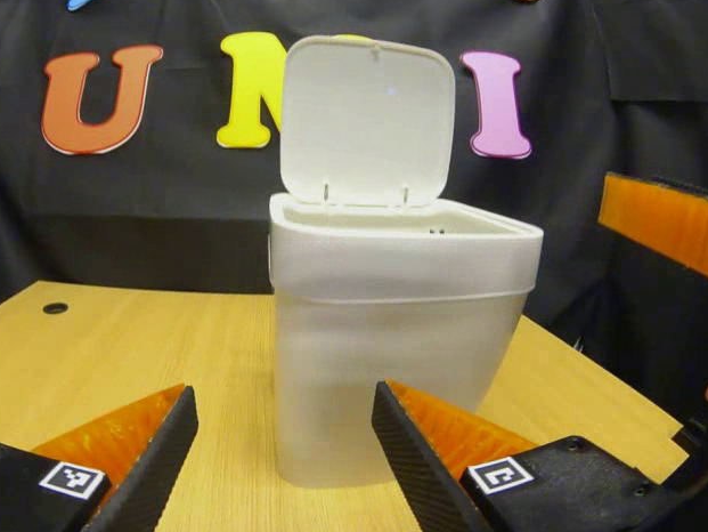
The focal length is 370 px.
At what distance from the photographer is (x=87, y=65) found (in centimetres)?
49.1

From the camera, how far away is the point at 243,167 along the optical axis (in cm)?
63.2

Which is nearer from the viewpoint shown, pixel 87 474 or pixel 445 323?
pixel 87 474

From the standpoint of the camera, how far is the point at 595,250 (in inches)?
32.04

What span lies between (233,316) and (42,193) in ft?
1.647

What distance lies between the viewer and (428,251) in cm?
19.6

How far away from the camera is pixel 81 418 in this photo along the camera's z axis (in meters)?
0.282

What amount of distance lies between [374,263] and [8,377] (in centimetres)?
48.3

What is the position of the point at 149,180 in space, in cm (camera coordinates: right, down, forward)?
(-38.1, -18.1, 59.1)

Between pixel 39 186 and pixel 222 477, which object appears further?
pixel 39 186

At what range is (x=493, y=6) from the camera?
2.145 ft

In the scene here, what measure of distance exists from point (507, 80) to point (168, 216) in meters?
0.807

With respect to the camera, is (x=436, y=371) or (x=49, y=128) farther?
(x=49, y=128)

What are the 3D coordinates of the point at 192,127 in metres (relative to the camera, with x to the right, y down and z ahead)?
(-0.297, -0.297, 0.589)

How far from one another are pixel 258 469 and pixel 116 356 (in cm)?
27.7

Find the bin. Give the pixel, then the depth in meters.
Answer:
(392,340), 0.214 meters

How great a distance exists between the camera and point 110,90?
526 mm

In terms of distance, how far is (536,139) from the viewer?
0.744m

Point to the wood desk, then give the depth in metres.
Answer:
(65, 369), 0.348 metres
